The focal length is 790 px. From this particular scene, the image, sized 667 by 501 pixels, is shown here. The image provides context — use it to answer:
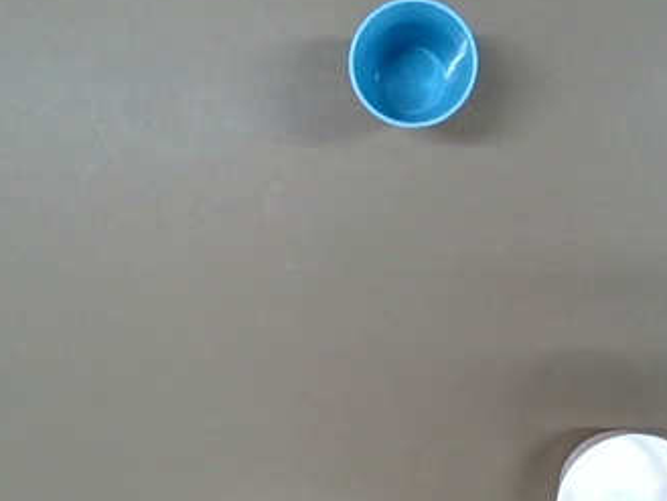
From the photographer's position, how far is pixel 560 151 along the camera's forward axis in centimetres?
60.9

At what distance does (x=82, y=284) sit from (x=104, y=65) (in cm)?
17.5

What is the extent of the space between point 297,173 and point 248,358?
0.155m

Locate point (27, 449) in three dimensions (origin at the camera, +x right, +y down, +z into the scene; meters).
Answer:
(-0.255, 0.167, 0.670)

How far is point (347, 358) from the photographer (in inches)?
25.19

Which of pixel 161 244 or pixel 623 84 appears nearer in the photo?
pixel 623 84

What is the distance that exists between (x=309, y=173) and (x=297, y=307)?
108mm

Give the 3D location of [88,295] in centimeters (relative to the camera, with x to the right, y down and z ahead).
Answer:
(-19.8, 3.7, 65.2)

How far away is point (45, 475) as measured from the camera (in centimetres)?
67.1

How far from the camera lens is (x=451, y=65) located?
580mm

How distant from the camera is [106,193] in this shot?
64.2 cm

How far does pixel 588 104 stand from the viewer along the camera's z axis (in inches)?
23.75

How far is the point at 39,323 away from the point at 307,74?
0.976ft

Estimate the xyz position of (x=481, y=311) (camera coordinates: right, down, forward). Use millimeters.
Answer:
(120, 49, 627)

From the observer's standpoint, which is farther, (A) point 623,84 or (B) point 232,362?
(B) point 232,362

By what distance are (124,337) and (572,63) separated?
1.375 ft

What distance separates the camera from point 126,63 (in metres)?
0.630

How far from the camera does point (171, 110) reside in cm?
63.1

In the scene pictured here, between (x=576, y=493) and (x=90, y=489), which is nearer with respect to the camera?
(x=576, y=493)

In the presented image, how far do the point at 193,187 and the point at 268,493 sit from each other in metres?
0.260

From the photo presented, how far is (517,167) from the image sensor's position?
61.3 cm
